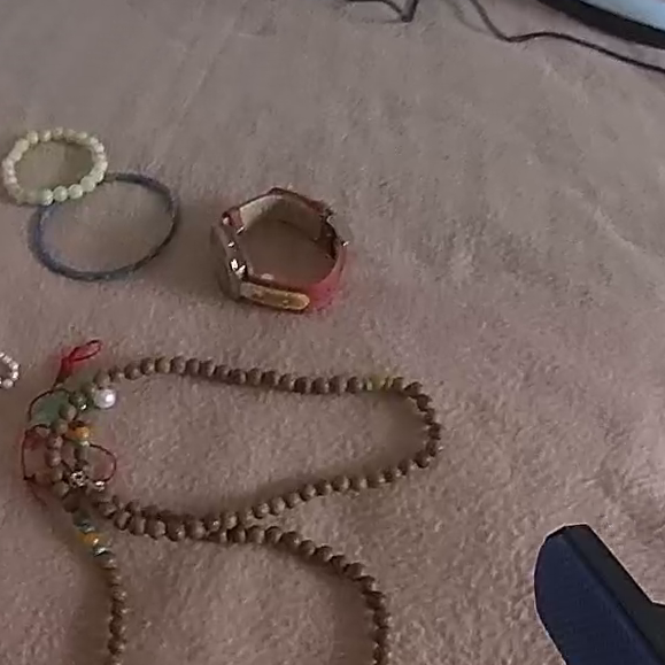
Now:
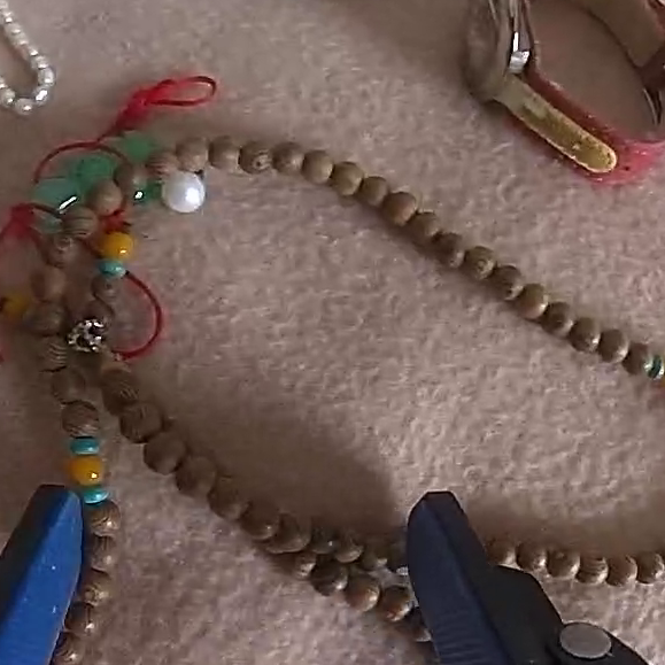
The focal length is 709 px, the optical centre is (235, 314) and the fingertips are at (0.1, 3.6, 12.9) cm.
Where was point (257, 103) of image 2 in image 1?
[124, 344]
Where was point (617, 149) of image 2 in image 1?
[308, 293]
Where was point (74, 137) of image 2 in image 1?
[40, 390]
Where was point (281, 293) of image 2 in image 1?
[168, 426]
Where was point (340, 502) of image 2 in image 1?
[228, 503]
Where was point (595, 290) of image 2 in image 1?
[321, 364]
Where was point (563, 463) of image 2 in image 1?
[337, 448]
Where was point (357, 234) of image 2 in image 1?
[193, 387]
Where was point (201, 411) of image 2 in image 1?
[149, 491]
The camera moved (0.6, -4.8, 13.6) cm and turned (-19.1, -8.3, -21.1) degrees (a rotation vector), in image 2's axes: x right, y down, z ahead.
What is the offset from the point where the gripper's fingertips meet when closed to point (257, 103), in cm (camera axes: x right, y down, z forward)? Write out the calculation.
Match in image 1: (124, 344)
Lens distortion: too large to triangulate
Depth by eye ≈ 14.9 cm
Right of the camera ≈ 0.5 cm
Down from the camera ≈ -4.6 cm
Offset = (right, down, depth) - fingertips = (0.5, -4.6, 14.9) - (0.1, 3.6, 12.9) = (0.4, -8.2, 2.0) cm
Between the fingers? no
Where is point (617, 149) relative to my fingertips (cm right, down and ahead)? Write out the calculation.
Match in image 1: (308, 293)
Lens distortion: too large to triangulate
Depth by eye ≈ 13.2 cm
Right of the camera ≈ 8.1 cm
Down from the camera ≈ -3.5 cm
Offset = (right, down, depth) - fingertips = (8.1, -3.5, 13.2) - (0.1, 3.6, 12.9) = (8.0, -7.1, 0.3) cm
Between the fingers? no
